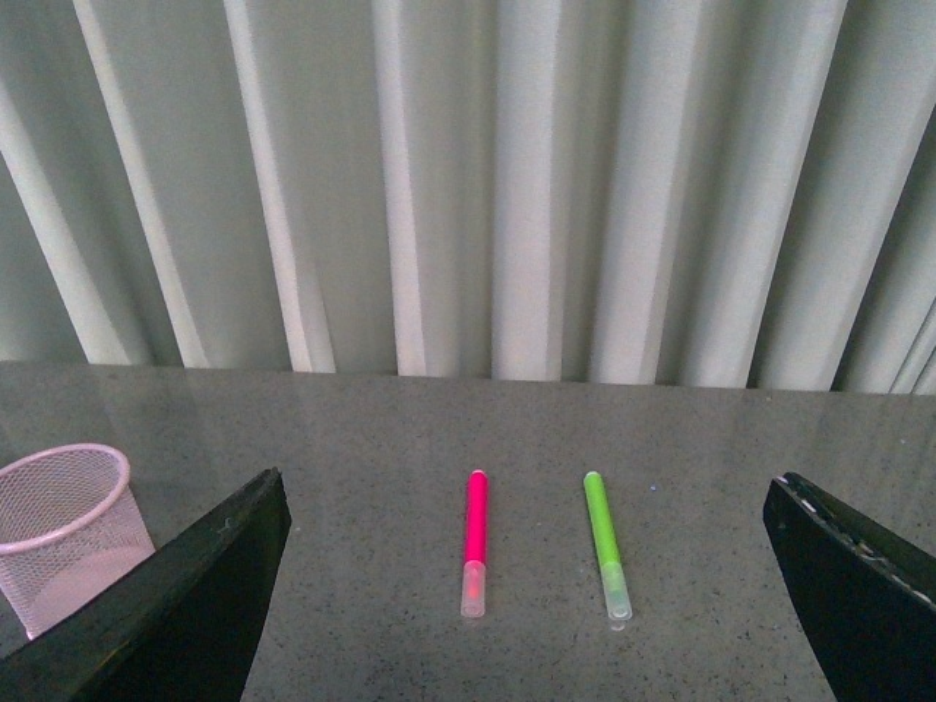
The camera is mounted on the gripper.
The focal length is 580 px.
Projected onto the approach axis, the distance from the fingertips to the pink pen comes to 254 millimetres.
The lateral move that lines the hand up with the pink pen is 3 millimetres to the left.
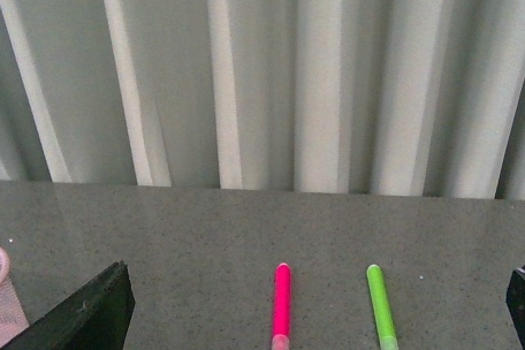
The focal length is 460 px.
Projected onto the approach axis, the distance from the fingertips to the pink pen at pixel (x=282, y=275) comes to 284 millimetres.
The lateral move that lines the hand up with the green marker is 93 millimetres to the right.
